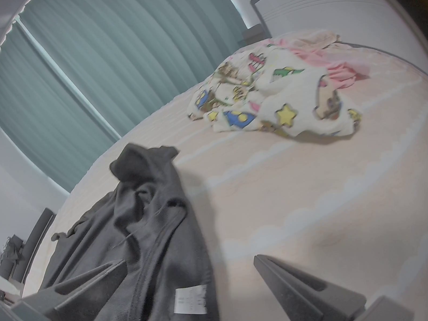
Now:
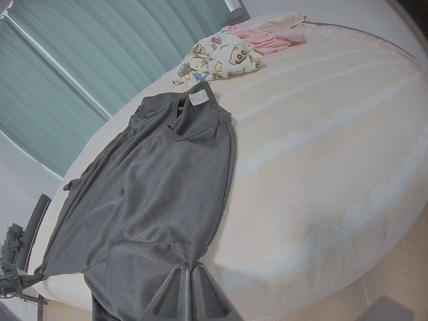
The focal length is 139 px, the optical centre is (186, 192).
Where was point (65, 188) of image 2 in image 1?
[53, 239]
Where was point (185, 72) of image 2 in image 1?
[207, 105]
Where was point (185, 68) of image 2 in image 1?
[208, 98]
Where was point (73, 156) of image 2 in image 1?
[79, 173]
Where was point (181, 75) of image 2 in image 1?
[201, 109]
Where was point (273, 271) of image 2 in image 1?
out of view
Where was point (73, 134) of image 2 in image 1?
[80, 151]
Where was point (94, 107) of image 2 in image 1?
[103, 126]
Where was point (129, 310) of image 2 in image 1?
out of view
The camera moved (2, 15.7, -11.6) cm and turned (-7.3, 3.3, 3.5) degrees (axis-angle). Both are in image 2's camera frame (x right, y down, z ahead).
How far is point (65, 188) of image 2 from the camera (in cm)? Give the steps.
Match in image 1: (53, 239)
Lens distortion: too large to triangulate
Depth ≈ 45.1 cm
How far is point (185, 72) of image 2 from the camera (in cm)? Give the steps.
Match in image 1: (207, 105)
Lens distortion: too large to triangulate
Depth ≈ 35.4 cm
